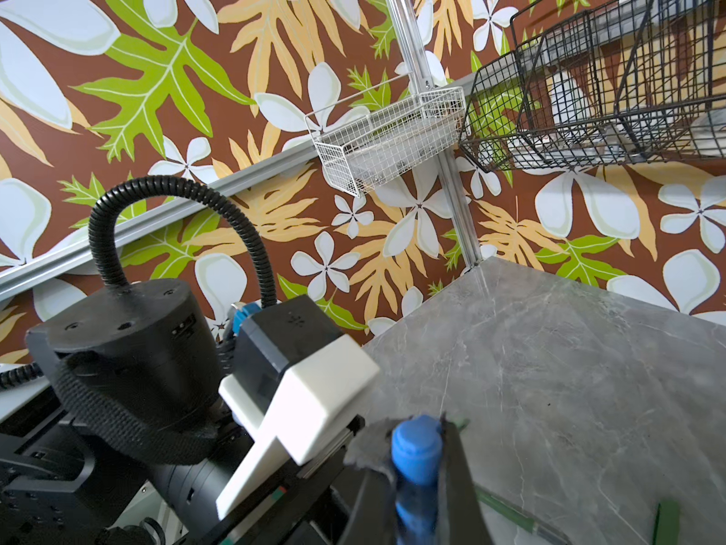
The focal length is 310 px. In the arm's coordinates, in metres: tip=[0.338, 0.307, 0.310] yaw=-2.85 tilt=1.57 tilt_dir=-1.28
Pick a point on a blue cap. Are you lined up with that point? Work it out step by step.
Blue cap: at (417, 443)
Spot straight below the gripper: (402, 446)
Offset right in the image ≈ 0.012 m
Offset up in the image ≈ -0.017 m
Image right, in the arm's axes = (cos(yaw), sin(yaw)) = (cos(-2.85), sin(-2.85)) = (-0.958, -0.287)
Image up, in the arm's axes = (-sin(yaw), cos(yaw)) = (0.287, -0.958)
Move = offset right * image right + offset up * image up = 0.012 * (-0.958, -0.287) + (-0.017) * (0.287, -0.958) = (-0.016, 0.013) m
Target = tip + move = (0.338, 0.307) + (-0.016, 0.013) = (0.322, 0.320) m
Length of the move = sqrt((-0.016)^2 + 0.013^2) = 0.021 m
Lined up (within 0.02 m)? 0.021 >= 0.02, so no
